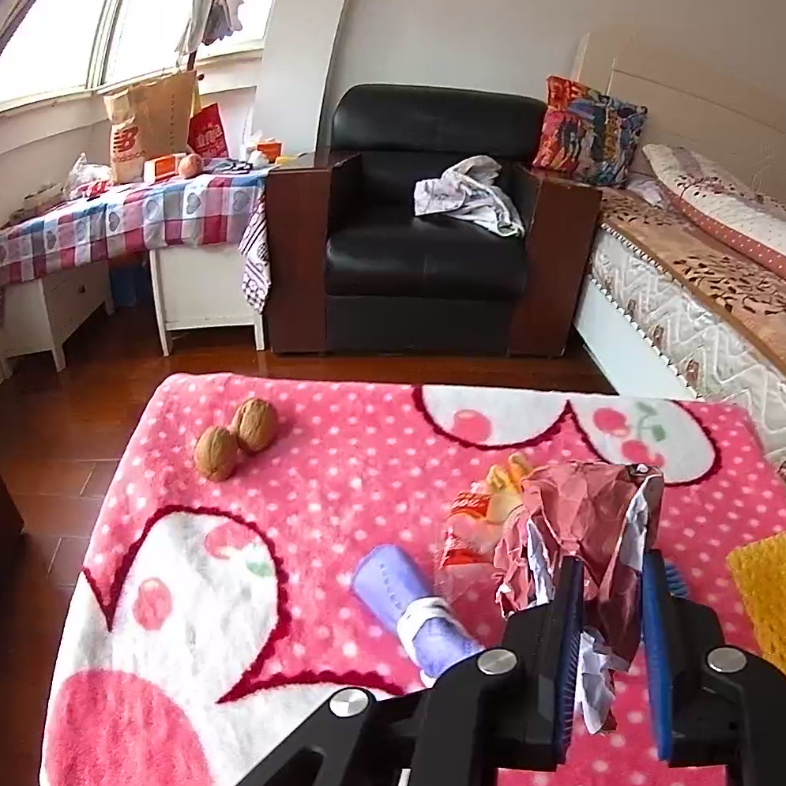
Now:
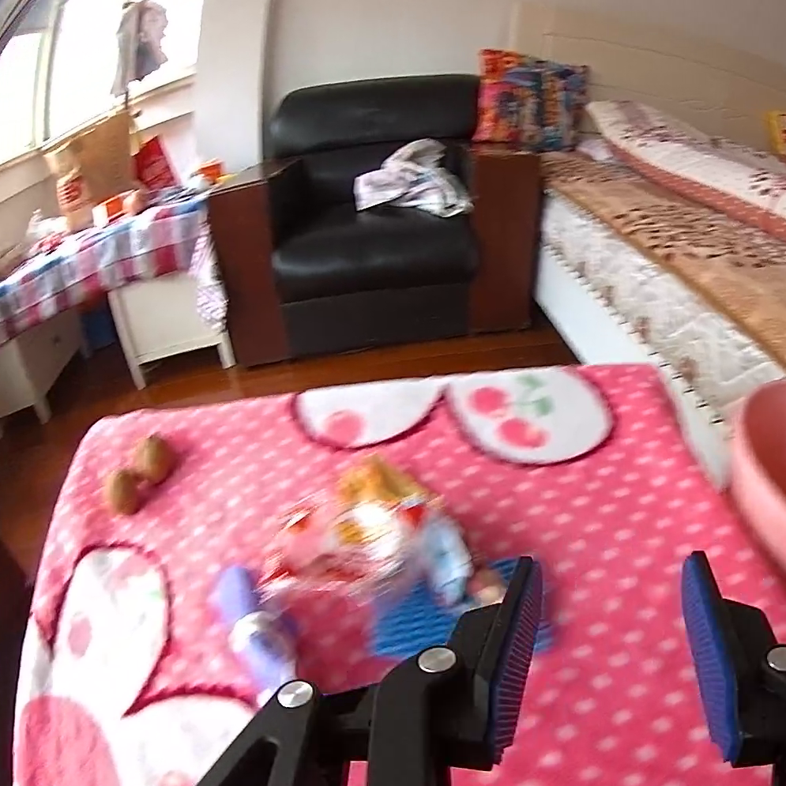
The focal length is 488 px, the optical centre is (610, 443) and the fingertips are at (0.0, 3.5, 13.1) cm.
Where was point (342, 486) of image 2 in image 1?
[491, 481]
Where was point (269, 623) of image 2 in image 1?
[445, 610]
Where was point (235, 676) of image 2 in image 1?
[377, 663]
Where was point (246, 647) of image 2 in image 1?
[419, 632]
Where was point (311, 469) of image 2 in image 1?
[442, 462]
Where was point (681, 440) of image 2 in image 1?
[774, 476]
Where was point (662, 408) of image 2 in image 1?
[756, 447]
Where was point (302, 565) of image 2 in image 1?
[482, 554]
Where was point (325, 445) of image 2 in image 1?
[453, 440]
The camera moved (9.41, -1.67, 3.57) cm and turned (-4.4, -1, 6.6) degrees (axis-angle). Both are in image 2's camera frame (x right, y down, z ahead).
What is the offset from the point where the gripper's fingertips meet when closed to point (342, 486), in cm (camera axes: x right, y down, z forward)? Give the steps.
Match in image 1: (491, 481)
Lens distortion: too large to triangulate
Estimated depth: about 26.5 cm
Right of the camera: about -16.4 cm
Down from the camera: about 2.6 cm
Offset = (right, down, depth) - fingertips = (-16.4, 2.6, 26.5) - (0.0, 3.5, 13.1) = (-16.4, -0.9, 13.4) cm
Would closing now pinch that exact spot? no
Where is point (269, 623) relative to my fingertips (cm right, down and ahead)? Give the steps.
Match in image 1: (445, 610)
Lens distortion: too large to triangulate
Estimated depth: about 16.7 cm
Right of the camera: about -15.2 cm
Down from the camera: about 8.0 cm
Offset = (right, down, depth) - fingertips = (-15.2, 8.0, 16.7) - (0.0, 3.5, 13.1) = (-15.2, 4.5, 3.6) cm
Would closing now pinch that exact spot? no
